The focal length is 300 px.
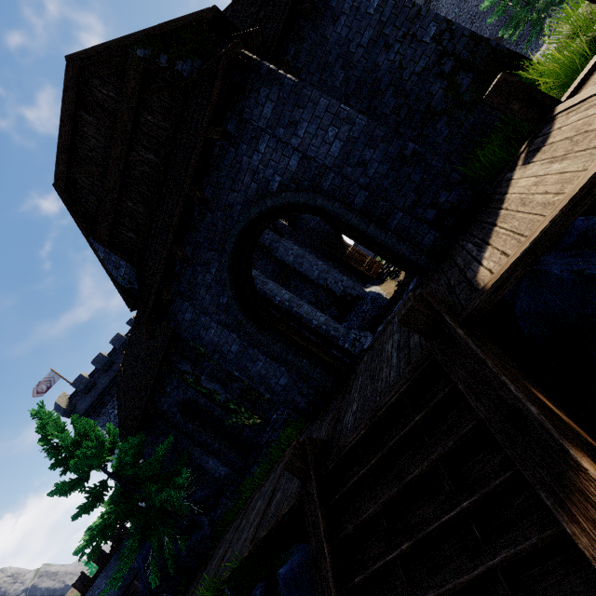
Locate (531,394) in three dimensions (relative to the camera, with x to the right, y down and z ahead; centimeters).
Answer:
(187, 77, 239)

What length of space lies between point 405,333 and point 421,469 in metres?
2.19

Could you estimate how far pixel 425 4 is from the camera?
1201 inches

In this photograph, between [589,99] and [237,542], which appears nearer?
[589,99]

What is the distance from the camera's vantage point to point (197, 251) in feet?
23.3

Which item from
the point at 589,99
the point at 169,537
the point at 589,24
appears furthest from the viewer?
the point at 169,537

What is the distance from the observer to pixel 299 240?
17.8 meters

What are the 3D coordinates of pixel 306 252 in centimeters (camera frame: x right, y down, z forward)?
(46, -236, 1559)

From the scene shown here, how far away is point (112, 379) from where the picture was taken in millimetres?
30406

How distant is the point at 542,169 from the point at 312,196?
3369 millimetres

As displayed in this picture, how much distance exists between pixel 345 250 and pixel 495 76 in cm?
1058

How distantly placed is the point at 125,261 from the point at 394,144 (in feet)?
23.0

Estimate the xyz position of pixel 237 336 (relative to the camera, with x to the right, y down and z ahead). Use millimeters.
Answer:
(-1538, 975, 7516)

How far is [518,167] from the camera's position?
453 cm

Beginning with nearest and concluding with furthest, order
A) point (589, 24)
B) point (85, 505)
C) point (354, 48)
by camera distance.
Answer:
point (589, 24) < point (354, 48) < point (85, 505)

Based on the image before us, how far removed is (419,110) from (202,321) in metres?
7.56

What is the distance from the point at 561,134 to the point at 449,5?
40242 mm

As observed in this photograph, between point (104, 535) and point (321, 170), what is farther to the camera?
point (104, 535)

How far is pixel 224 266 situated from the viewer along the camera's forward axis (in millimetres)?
6691

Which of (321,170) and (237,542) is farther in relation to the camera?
(237,542)

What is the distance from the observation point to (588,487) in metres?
1.80

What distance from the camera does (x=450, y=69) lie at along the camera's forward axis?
6914 millimetres

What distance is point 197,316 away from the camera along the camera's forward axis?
7.67m
